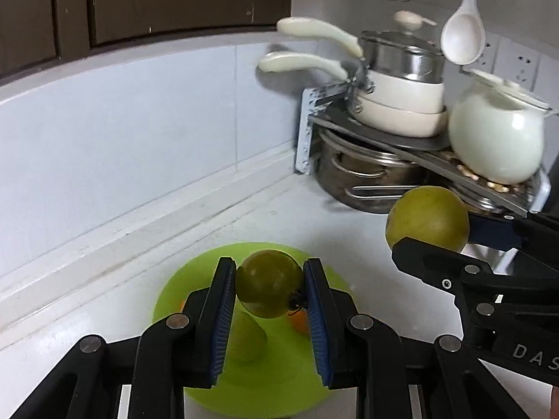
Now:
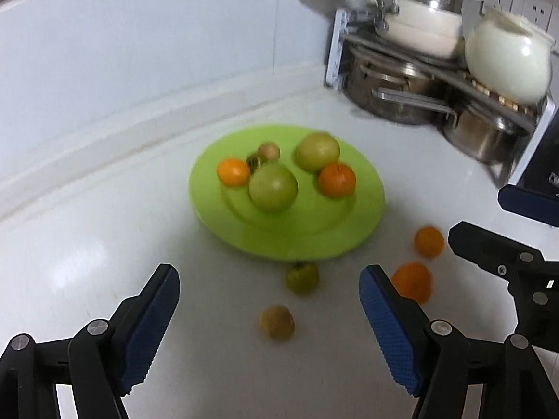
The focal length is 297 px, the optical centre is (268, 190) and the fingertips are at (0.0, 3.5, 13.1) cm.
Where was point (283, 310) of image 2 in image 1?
out of view
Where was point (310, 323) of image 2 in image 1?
out of view
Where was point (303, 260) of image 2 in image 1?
[276, 418]
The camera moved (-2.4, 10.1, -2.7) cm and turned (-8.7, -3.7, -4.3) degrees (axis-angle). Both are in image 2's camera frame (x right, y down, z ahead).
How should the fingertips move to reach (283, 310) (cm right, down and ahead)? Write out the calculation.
Match in image 1: out of view, so can't triangulate
Depth by eye ~ 21.6 cm
Right of the camera ~ 1.1 cm
Down from the camera ~ 9.3 cm
Offset = (right, down, depth) - fingertips = (1.1, 9.3, 21.6) - (0.0, 3.5, 13.1) = (1.1, 5.8, 8.5) cm
Between the fingers? no
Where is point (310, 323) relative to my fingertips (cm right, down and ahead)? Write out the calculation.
Match in image 1: out of view, so can't triangulate
Depth by eye ~ 23.1 cm
Right of the camera ~ 3.5 cm
Down from the camera ~ 11.3 cm
Offset = (right, down, depth) - fingertips = (3.5, 11.3, 23.1) - (0.0, 3.5, 13.1) = (3.5, 7.8, 10.0) cm
Between the fingers? no
